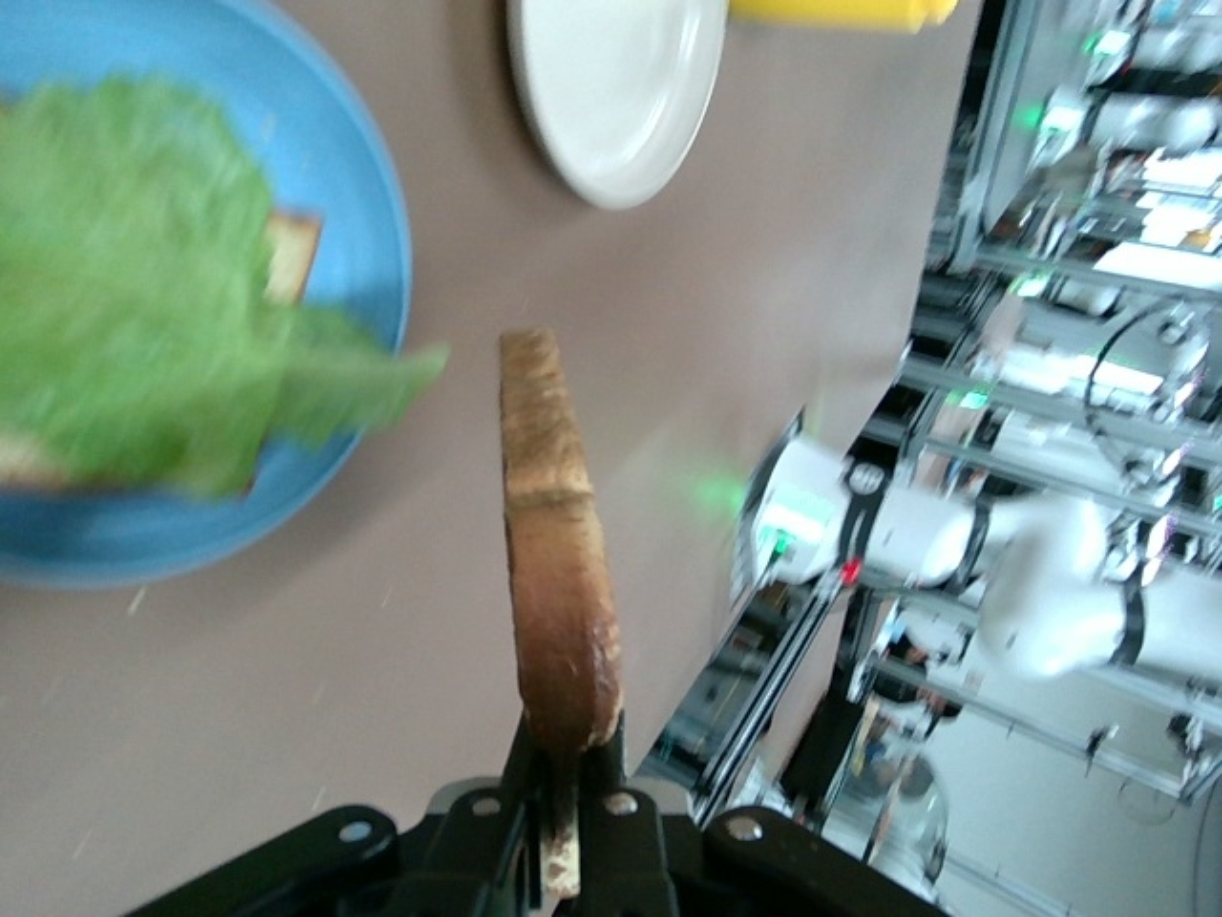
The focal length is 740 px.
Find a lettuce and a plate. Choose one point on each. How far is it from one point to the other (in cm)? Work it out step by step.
Lettuce: at (149, 363), depth ≈ 22.0 cm
Plate: at (302, 123), depth ≈ 28.0 cm
Offset in the image plane ≈ 10.2 cm
Depth offset = 28.0 − 22.0 = 6.0 cm
Straight-line distance = √(offset in the image plane² + depth offset²) = √(10.2² + 6.0²) = 11.8 cm
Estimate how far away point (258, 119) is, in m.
0.270
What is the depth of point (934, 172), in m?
1.272
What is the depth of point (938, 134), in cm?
119.7
